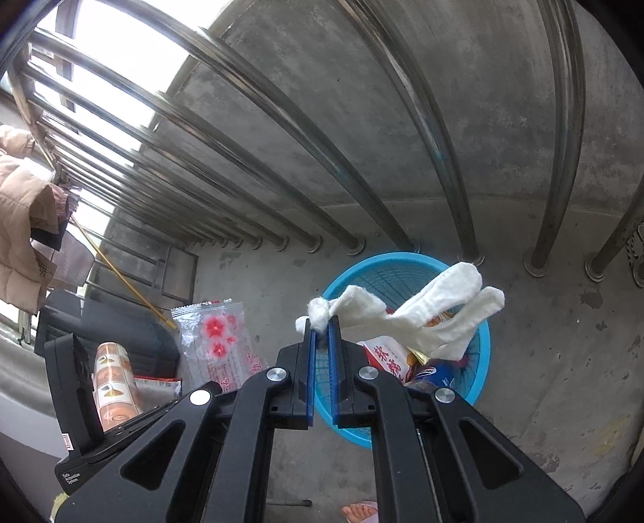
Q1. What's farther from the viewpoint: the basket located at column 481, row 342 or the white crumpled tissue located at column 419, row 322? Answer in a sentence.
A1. In this photo, of the basket located at column 481, row 342 and the white crumpled tissue located at column 419, row 322, the more distant one is the basket.

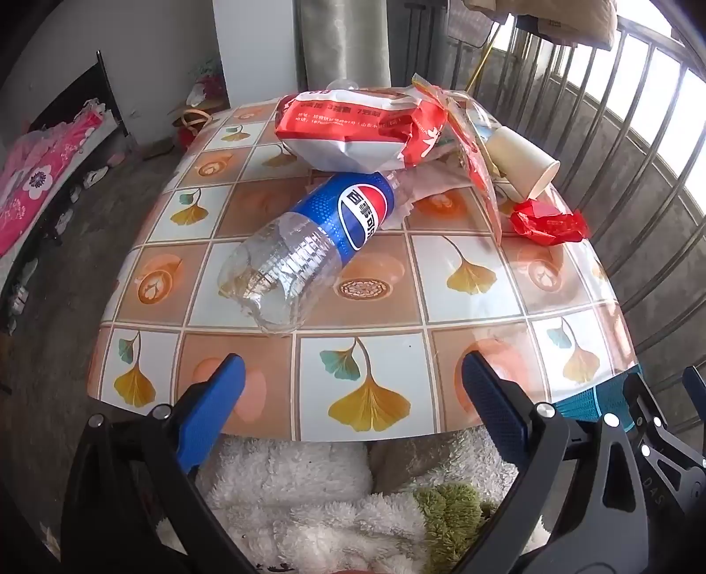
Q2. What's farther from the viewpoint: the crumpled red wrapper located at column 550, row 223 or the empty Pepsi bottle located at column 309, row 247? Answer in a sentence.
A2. In this photo, of the crumpled red wrapper located at column 550, row 223 and the empty Pepsi bottle located at column 309, row 247, the more distant one is the crumpled red wrapper.

